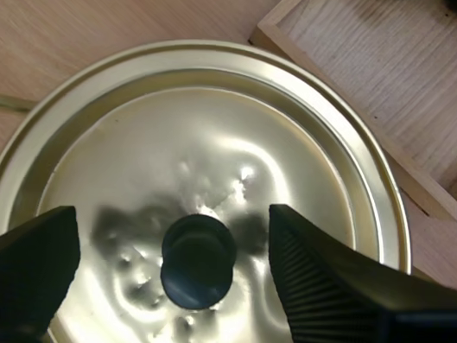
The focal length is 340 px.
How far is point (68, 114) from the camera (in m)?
0.13
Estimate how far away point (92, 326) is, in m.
0.13
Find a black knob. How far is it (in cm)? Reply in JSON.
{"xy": [198, 260], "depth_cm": 10.5}
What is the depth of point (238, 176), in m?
0.14
